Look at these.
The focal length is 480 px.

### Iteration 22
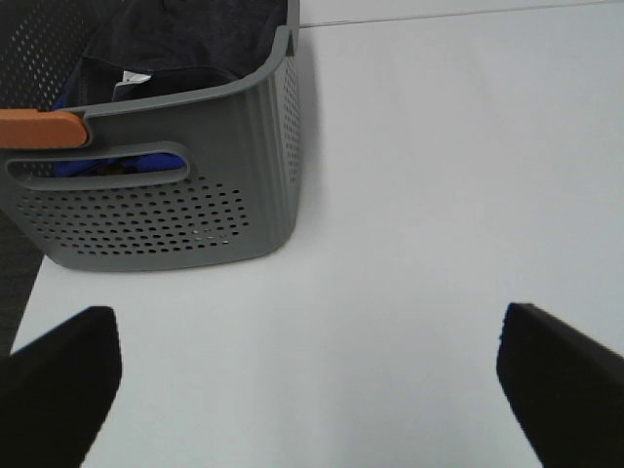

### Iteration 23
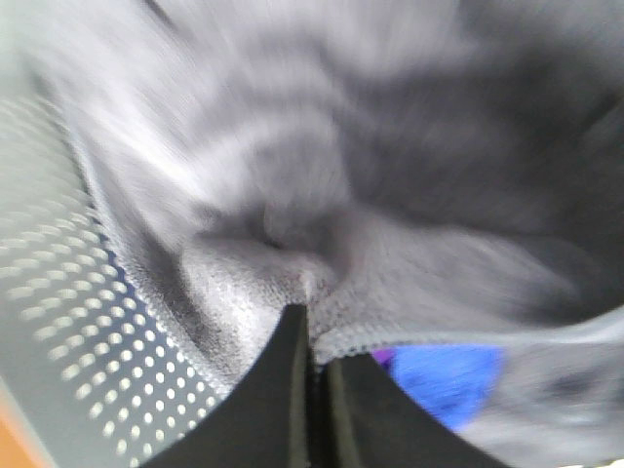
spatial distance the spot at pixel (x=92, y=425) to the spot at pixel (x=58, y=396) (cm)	2
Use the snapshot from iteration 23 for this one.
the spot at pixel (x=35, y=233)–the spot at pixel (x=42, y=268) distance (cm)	2
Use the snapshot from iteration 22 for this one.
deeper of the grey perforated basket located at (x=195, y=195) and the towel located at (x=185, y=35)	towel
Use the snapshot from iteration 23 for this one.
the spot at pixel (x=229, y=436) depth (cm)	7
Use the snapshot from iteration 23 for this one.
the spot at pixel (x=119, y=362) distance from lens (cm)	24
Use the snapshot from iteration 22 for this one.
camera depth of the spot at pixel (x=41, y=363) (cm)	9
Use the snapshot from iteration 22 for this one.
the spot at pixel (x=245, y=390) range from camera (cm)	36
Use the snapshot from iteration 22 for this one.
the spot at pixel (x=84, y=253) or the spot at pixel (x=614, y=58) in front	spot at pixel (x=84, y=253)
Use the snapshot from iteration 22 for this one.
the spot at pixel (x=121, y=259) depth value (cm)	42
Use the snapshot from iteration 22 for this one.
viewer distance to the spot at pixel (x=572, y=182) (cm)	47
